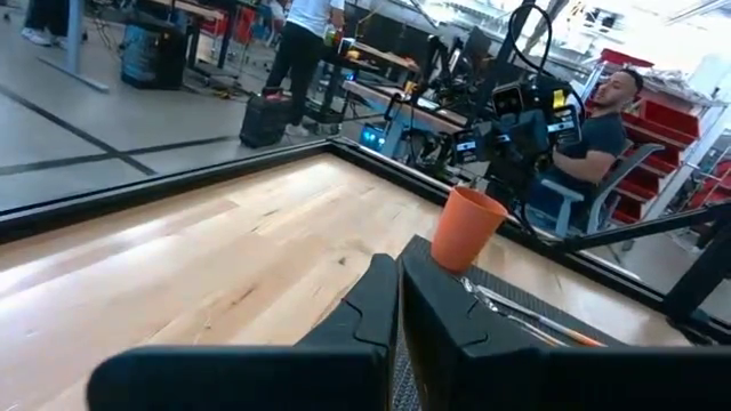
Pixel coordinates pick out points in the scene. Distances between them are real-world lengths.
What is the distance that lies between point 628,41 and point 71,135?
18.299 ft

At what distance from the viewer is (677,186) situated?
420.9cm

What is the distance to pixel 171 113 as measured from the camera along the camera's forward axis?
3.052 meters

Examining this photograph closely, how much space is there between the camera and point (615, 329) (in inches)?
21.15

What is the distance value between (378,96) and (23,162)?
186.7 centimetres

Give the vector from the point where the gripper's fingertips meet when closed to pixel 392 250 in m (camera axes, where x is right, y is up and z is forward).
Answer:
(0.023, -0.038, 0.398)

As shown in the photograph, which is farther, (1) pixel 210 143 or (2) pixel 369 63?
(2) pixel 369 63

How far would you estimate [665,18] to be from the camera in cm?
420.1

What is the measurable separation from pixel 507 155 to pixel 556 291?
0.229m

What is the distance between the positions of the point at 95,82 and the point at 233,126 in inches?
44.47

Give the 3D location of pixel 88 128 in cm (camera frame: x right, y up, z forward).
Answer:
(-176.0, 50.6, 230.3)

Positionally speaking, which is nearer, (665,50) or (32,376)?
(32,376)

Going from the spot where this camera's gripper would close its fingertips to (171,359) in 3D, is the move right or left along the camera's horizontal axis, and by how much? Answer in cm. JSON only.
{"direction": "left", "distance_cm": 2.9}

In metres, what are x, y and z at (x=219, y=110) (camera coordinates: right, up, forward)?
(-1.432, 0.953, 3.559)

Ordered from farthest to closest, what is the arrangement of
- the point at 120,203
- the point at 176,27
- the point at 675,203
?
1. the point at 675,203
2. the point at 176,27
3. the point at 120,203

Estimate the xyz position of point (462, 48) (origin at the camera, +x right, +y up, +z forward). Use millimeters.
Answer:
(830, 1419, 3259)

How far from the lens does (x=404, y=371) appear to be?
31.6cm

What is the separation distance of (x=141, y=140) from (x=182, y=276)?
8.288ft

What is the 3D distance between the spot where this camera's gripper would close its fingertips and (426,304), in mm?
31

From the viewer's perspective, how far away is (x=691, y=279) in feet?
2.112

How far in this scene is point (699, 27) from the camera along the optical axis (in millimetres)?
4093

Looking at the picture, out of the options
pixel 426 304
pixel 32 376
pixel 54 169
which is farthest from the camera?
pixel 54 169

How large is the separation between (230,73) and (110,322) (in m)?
4.470

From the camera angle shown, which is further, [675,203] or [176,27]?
[675,203]

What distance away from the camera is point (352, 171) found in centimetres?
75.0

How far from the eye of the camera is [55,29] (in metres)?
3.262

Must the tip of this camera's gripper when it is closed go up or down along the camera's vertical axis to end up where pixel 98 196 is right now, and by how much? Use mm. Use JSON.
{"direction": "up", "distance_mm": 31}
